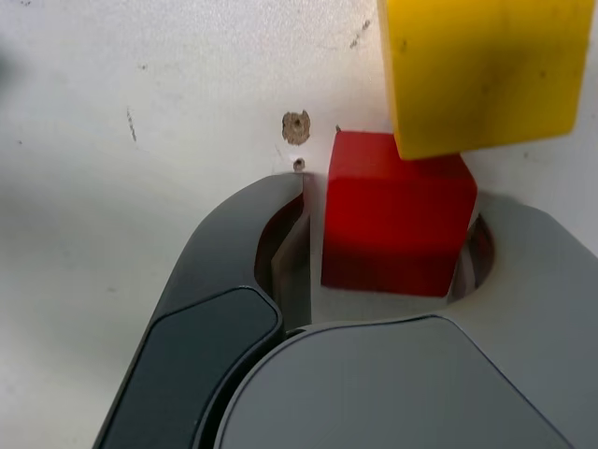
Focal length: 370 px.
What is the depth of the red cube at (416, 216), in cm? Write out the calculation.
Real size ≈ 3.9 cm
Edges: (325, 207), (469, 222)
Apparent size = √((469 - 325)² + (222 - 207)²) = 145 px
Depth = focal length × real size / apparent size = 370 × 3.9 / 145 = 10.0 cm
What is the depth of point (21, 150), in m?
0.15
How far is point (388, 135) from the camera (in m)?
0.12
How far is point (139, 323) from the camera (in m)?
0.20
